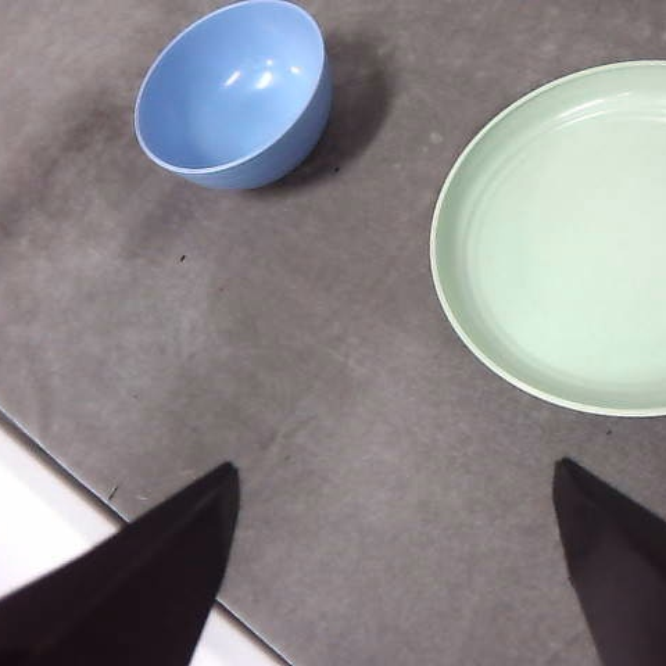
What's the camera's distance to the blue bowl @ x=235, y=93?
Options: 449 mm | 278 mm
449 mm
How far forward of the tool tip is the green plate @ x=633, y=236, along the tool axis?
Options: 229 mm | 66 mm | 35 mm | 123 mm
229 mm
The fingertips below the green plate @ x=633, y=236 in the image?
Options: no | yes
yes
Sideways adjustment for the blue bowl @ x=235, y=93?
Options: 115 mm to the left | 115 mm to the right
115 mm to the left
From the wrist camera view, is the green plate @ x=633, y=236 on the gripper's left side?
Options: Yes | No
No
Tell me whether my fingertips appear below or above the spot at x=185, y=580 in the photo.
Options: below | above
above
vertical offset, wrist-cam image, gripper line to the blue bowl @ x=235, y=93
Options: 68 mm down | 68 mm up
68 mm up
